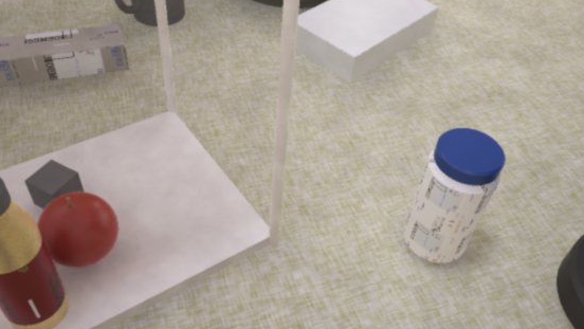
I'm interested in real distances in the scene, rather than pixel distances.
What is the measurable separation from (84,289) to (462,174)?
0.316 m

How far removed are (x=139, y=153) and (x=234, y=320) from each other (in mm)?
206

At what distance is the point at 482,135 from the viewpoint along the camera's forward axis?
448mm

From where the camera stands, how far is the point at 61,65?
2.103ft

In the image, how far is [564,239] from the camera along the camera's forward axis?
0.534 metres

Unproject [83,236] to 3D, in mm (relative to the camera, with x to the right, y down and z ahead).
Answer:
(-161, 56, 426)

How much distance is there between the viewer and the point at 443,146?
436 mm

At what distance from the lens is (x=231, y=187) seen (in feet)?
1.756

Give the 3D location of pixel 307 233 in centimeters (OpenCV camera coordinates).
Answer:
(1.5, 6.5, 51.9)

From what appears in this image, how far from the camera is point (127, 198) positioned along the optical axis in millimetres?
517

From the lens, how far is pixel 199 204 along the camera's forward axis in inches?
20.38

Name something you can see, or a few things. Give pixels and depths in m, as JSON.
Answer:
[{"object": "bottle", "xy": [8, 254], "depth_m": 0.350}, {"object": "jar", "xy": [453, 194], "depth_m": 0.434}]

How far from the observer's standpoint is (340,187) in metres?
0.562
